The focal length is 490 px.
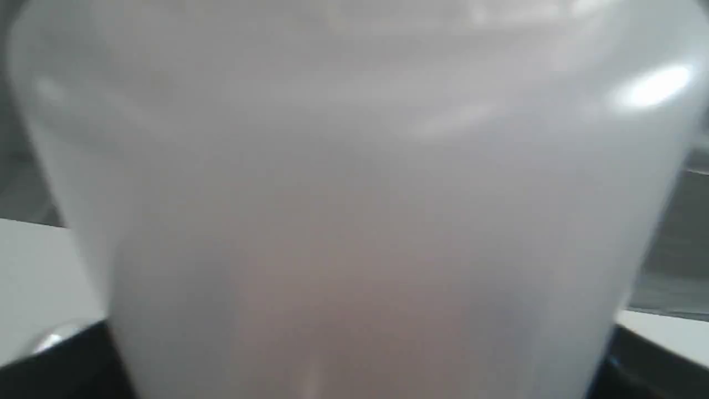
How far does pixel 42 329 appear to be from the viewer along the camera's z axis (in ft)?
1.679

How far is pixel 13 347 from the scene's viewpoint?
1.609 ft

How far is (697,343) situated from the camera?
57.5cm

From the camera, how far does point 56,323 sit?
0.520 meters

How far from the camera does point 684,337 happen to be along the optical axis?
581mm

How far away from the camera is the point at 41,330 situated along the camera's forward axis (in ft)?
1.674
